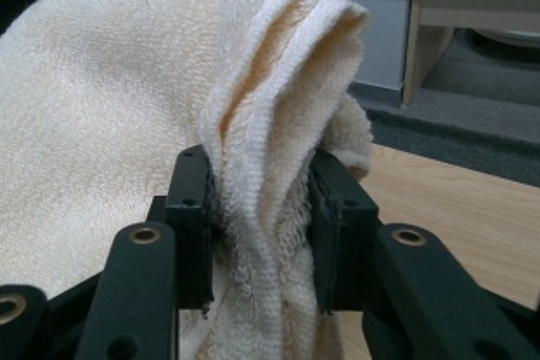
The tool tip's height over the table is 0.246 m.
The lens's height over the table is 0.322 m.
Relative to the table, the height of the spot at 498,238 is 0.000 m.
